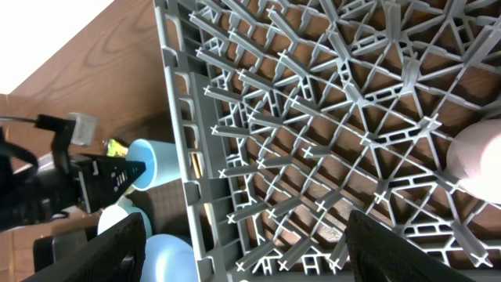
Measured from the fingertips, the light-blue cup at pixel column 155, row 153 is 306 mm away.
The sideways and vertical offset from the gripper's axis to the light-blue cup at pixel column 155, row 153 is 137 mm to the left and 100 mm down.
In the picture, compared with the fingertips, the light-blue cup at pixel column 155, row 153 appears higher.
